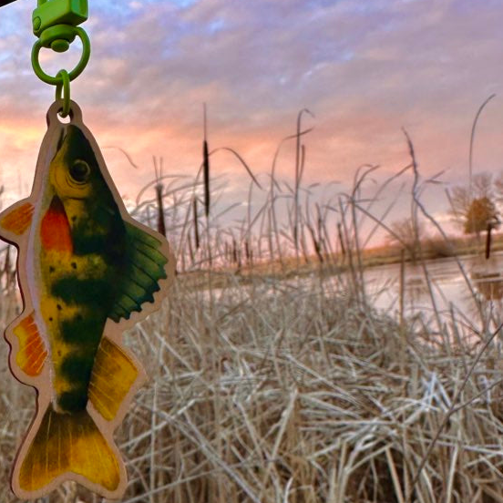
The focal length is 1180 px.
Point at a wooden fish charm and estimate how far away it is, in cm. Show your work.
Pixel: (77, 310)
Edges: (75, 103), (75, 480)
Size in the image = 480 - 103 = 377 px
Physical size ≈ 7.4 cm
Distance from the camera = focal length · physical size / size in the image = 1180 · 7.4 / 377 = 23.2 cm
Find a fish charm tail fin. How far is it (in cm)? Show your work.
Pixel: (68, 456)
Edges: (17, 456), (120, 458)
Size in the image = √((120 - 17)² + (458 - 456)²) = 103 px
Physical size ≈ 2.0 cm
Distance from the camera = focal length · physical size / size in the image = 1180 · 2.0 / 103 = 22.9 cm
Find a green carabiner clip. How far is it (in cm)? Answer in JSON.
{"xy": [60, 9], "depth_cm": 22.6}
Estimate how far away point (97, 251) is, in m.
0.233
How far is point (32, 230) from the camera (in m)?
0.231
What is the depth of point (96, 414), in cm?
23.1
